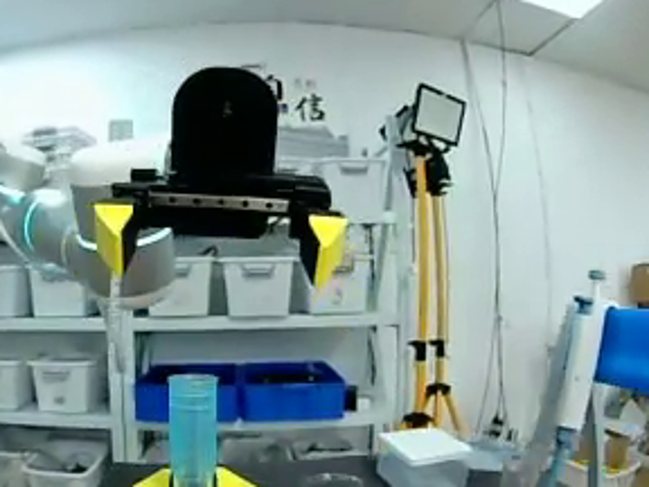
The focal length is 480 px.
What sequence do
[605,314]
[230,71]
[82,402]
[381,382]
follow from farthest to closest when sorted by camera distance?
[381,382], [82,402], [605,314], [230,71]

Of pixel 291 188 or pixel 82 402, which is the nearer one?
pixel 291 188

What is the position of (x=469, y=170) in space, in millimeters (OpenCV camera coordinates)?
(889, -446, 2763)

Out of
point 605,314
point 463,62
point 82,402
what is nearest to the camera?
point 605,314

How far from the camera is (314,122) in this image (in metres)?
2.596

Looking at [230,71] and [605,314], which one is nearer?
[230,71]

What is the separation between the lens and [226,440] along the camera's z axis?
2.089 meters

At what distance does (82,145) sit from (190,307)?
35.26 inches

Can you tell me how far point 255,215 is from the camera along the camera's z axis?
292 mm

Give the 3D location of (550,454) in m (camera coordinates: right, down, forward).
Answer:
(0.230, 0.185, 0.388)

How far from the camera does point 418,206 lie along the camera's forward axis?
6.520ft

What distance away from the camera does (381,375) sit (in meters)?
2.305

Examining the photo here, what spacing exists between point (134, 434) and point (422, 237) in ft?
4.684

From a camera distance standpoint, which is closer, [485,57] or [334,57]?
[334,57]

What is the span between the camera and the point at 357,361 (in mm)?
2451

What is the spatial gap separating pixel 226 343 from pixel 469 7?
238.3cm

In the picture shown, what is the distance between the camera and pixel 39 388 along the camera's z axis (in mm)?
1681

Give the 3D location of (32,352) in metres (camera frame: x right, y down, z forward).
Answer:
(-1.458, 0.539, 2.028)

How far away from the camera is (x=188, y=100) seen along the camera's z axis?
0.281 m

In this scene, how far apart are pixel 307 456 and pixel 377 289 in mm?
853

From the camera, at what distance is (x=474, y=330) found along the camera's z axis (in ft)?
8.641

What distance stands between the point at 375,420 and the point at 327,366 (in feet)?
1.304

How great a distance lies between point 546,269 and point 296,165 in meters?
1.795
